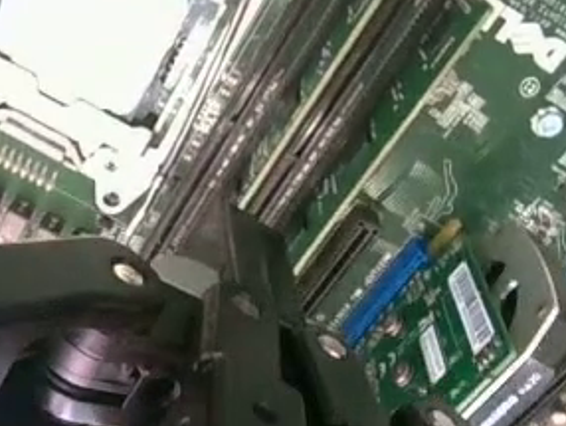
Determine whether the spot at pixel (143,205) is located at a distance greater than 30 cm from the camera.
no

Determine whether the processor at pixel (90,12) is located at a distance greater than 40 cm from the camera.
no

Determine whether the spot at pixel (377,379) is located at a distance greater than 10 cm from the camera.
yes

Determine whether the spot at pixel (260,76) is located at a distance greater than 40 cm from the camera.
no

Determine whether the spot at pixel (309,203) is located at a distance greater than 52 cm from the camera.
no

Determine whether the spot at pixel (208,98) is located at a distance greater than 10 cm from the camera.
yes

